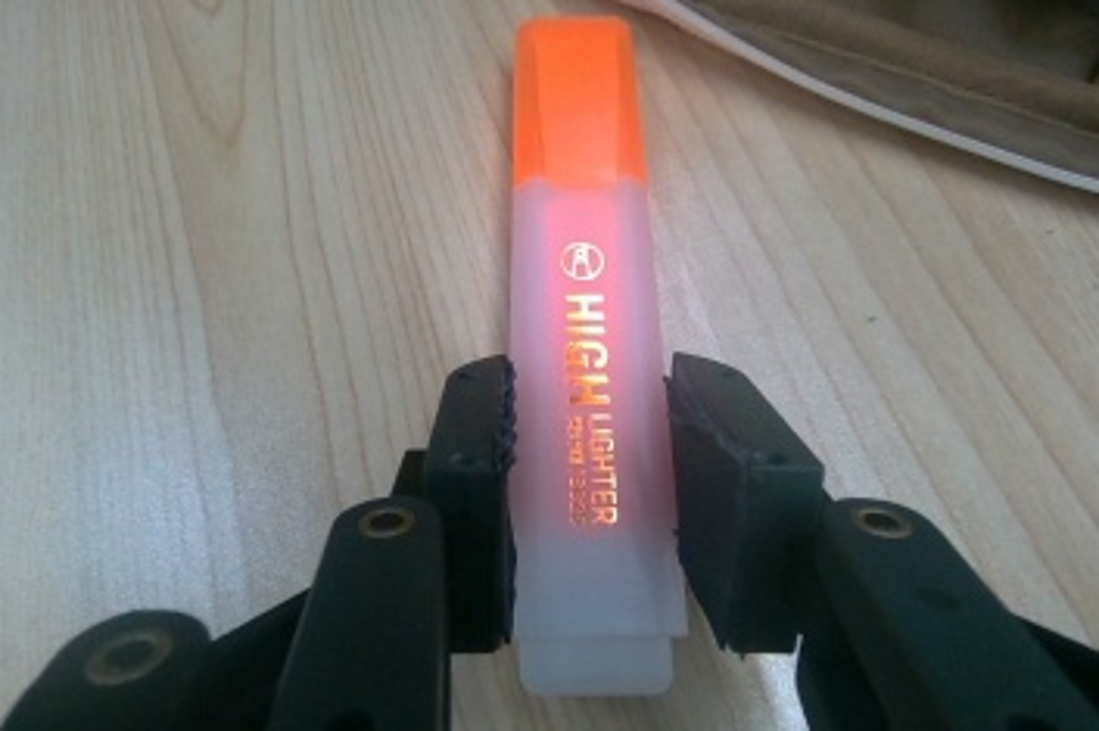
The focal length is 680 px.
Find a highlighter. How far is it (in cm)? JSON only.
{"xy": [599, 580], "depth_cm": 8.0}
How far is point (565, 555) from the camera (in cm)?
8.1
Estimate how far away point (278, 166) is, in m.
0.141
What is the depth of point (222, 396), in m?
0.122
